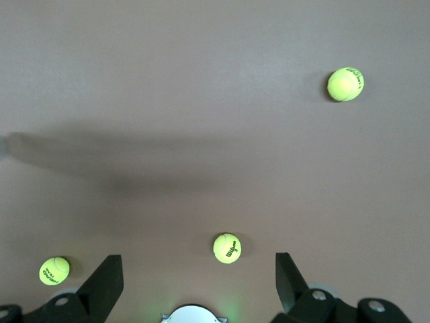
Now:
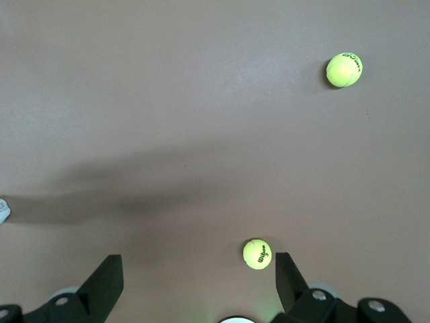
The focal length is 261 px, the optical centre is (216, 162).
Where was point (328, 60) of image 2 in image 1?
[332, 71]
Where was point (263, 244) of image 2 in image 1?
[234, 240]
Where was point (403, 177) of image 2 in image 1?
[382, 201]
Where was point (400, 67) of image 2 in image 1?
[400, 93]
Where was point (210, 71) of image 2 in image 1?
[215, 60]
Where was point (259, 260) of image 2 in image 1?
[227, 254]
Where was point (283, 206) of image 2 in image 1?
[261, 206]
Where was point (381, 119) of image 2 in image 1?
[373, 140]
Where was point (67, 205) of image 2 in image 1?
[49, 166]
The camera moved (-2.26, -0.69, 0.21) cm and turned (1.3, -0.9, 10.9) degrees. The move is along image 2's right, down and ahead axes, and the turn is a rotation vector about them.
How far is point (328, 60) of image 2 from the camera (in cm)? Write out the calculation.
Same point in image 1: (332, 71)
Lens distortion: small
Corrected for the turn = (332, 71) rotated by (-1.3, 0.9, -10.9) degrees = (317, 56)
Disparity in x = 317 − 328 = -11 px
Pixels from centre = 317 − 216 = 101 px
Depth = (focal length × move right − pixels from centre × move ahead) ÷ disparity = (261 × (-2.26) − 101 × 0.21) ÷ (-11) = (-589.86 − 21.21) ÷ (-11) = -611.07 ÷ (-11) = 55.6 cm
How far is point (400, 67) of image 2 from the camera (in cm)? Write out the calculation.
Same point in image 1: (400, 93)
Lens distortion: small
Corrected for the turn = (400, 93) rotated by (-1.3, 0.9, -10.9) degrees = (389, 65)
Disparity in x = 389 − 400 = -11 px
Pixels from centre = 389 − 216 = 173 px
Depth = (focal length × move right − pixels from centre × move ahead) ÷ disparity = (261 × (-2.26) − 173 × 0.21) ÷ (-11) = (-589.86 − 36.33) ÷ (-11) = -626.19 ÷ (-11) = 56.9 cm
